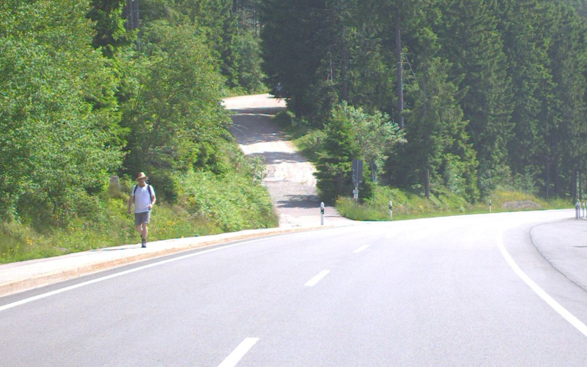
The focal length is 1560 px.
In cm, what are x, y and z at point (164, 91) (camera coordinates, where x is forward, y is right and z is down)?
(5422, -445, -314)

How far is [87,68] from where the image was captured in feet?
131

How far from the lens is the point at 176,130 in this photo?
53781 mm

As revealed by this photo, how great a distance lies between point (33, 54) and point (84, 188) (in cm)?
533

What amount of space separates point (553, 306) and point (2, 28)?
56.0 ft

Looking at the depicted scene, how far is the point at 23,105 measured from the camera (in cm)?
3271

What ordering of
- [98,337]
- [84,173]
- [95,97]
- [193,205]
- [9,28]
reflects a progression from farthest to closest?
1. [193,205]
2. [95,97]
3. [84,173]
4. [9,28]
5. [98,337]

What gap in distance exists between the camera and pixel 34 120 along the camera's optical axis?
3414 centimetres

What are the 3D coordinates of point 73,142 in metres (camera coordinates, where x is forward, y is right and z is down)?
(36.97, -5.18, -0.95)

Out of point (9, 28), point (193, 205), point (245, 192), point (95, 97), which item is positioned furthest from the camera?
point (245, 192)

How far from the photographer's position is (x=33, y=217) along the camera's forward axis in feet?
119

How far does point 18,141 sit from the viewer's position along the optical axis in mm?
33546

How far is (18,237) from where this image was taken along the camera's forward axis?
3265cm

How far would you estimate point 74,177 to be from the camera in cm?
3662

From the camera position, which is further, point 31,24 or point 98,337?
point 31,24

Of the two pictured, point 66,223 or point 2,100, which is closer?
point 2,100

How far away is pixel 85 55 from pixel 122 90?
43.0ft

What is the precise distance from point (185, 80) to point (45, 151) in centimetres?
2141

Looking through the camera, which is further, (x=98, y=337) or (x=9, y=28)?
(x=9, y=28)

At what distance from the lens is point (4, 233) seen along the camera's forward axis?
32.6 meters

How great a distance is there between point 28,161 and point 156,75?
21.5m

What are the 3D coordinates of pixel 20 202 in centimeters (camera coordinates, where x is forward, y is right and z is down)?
(3510, -611, 41)

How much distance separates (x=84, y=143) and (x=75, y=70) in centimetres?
321
